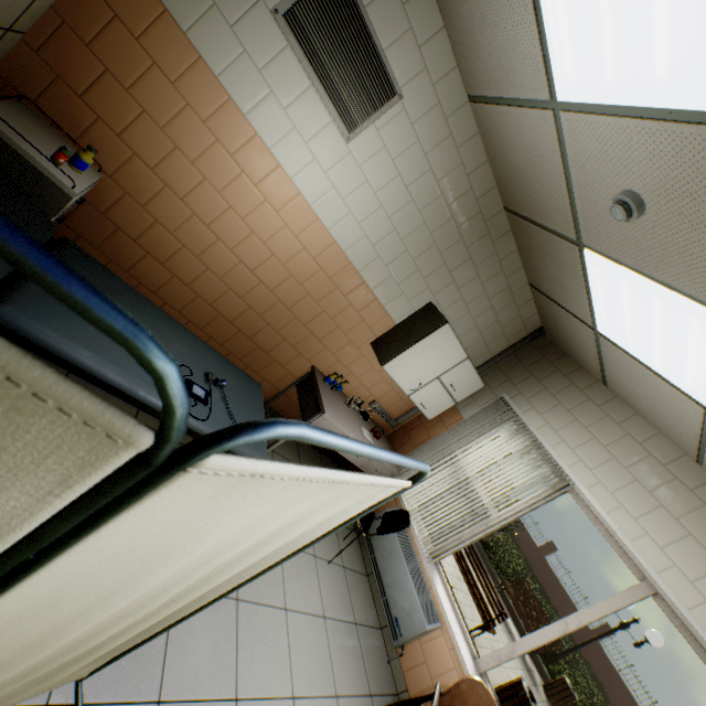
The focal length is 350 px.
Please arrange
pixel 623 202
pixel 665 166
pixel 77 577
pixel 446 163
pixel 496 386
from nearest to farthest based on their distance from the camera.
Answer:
pixel 77 577
pixel 665 166
pixel 623 202
pixel 446 163
pixel 496 386

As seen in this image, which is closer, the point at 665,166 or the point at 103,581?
the point at 103,581

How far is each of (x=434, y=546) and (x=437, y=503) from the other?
45cm

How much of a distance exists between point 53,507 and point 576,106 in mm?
2534

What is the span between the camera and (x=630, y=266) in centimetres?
221

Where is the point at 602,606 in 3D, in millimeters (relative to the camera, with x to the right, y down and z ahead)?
(2079, 2107, 2938)

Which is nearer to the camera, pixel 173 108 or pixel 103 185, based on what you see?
pixel 173 108

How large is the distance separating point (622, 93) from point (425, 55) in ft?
4.94

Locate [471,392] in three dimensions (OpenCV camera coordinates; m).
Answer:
(1.41, 0.47, 4.20)

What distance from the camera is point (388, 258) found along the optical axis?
11.0 feet

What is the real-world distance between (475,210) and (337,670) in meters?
4.04

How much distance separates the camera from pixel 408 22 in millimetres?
2361

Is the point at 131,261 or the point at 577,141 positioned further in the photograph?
the point at 131,261

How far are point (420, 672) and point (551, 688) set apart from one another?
963 centimetres

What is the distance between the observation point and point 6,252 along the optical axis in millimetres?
245

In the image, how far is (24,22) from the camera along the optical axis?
6.20 ft

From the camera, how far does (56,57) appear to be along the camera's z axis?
2.07 meters

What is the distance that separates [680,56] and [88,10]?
9.49ft

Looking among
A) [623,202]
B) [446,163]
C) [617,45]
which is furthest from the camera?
[446,163]

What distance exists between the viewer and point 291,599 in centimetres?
279

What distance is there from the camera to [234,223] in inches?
112

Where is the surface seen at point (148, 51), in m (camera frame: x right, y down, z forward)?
(-1.24, -1.83, 2.14)

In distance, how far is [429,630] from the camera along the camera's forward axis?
3.31 metres
